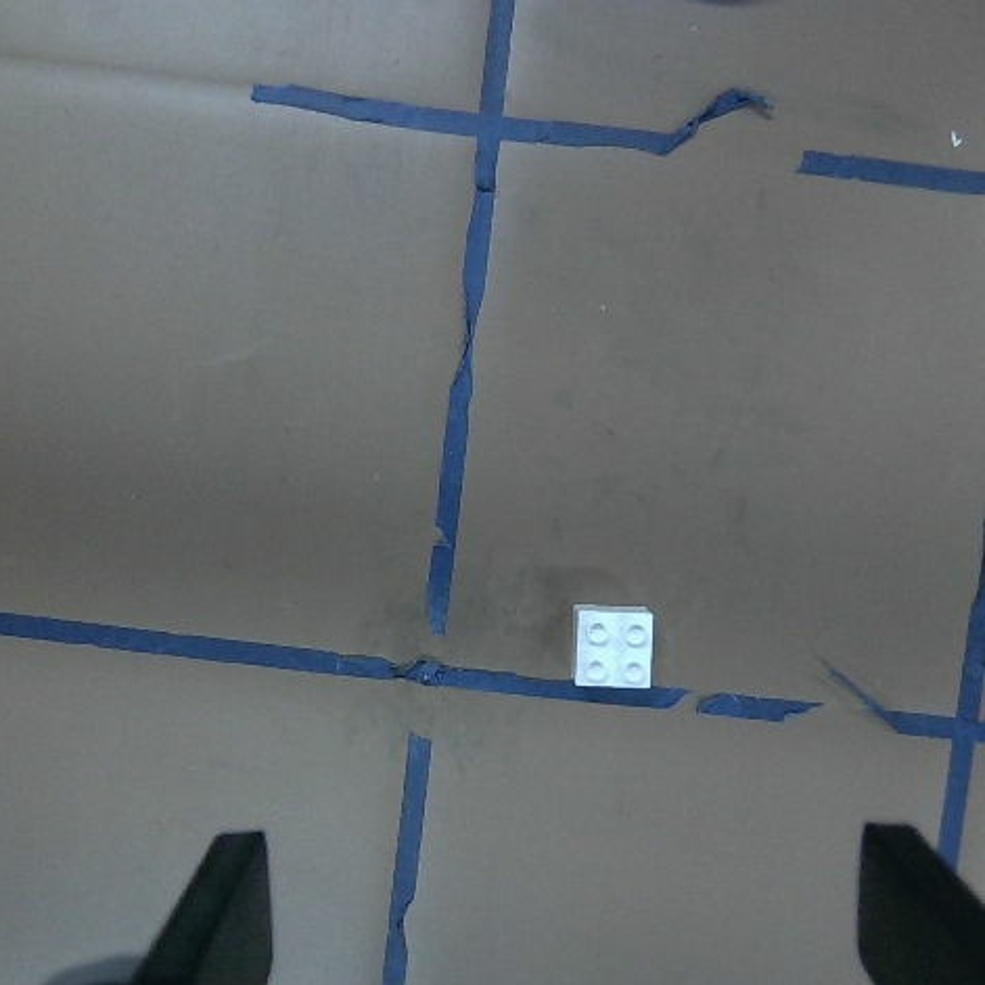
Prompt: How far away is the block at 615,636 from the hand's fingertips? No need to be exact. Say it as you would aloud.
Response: Ten inches

